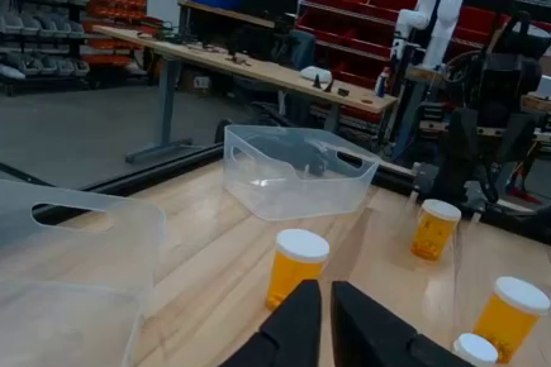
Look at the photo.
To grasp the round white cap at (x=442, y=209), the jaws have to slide right.
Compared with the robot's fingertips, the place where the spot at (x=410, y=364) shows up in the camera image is lower.
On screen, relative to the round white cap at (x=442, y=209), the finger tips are lower.
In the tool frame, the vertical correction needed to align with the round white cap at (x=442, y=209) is 3.5 inches down.
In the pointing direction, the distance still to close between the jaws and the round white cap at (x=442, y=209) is 15.0 inches.
